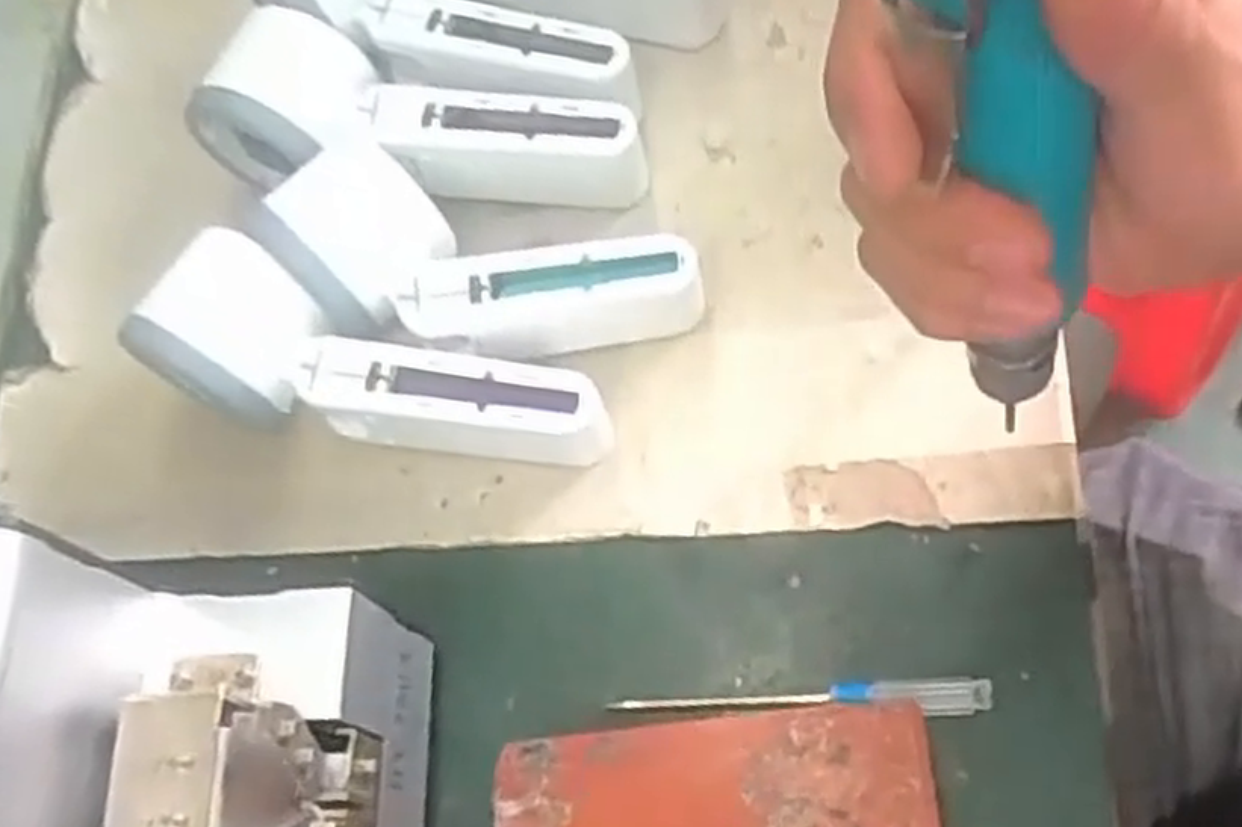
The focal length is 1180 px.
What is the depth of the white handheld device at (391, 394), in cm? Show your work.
Opposite edges: (158, 278), (599, 462)
True size ≈ 16.8 cm
Size in the image = √((599 - 158)² + (462 - 278)²) = 478 px
Distance from the camera = focal length · true size / size in the image = 1180 · 16.8 / 478 = 41.5 cm
